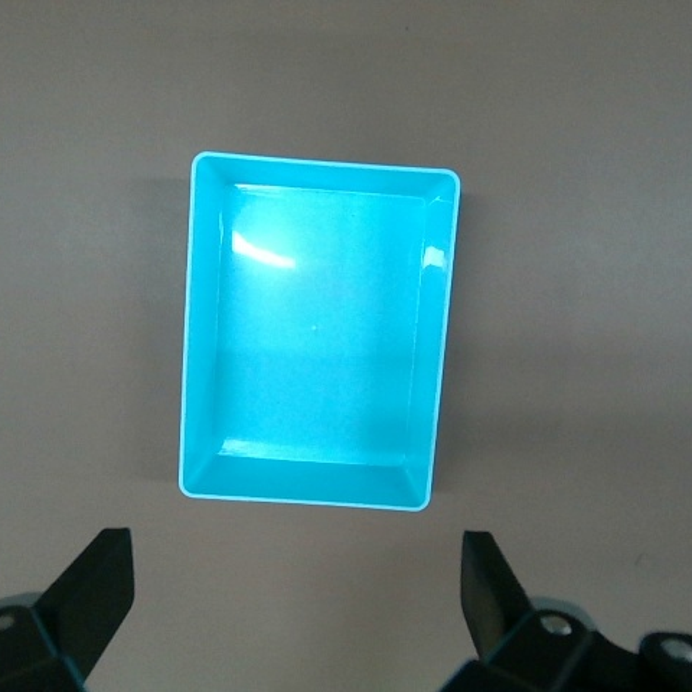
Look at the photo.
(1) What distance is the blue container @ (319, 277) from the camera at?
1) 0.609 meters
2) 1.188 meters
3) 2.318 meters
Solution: 1
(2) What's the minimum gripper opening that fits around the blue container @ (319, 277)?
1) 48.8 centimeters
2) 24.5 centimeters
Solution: 2
